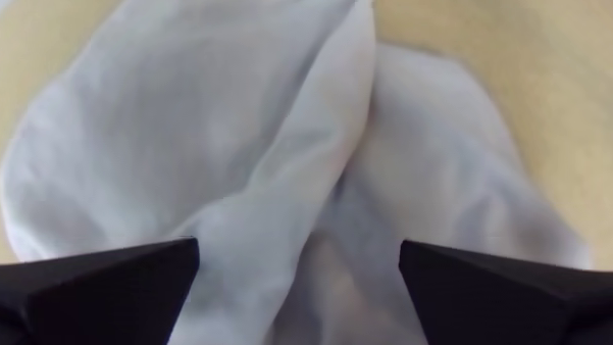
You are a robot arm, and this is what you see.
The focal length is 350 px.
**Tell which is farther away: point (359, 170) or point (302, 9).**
point (302, 9)

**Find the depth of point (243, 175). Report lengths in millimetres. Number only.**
143

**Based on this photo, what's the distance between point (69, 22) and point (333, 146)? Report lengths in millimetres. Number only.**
209

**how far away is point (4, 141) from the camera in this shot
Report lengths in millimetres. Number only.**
158

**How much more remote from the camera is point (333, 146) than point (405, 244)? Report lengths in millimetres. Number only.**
21

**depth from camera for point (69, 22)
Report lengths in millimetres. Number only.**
190

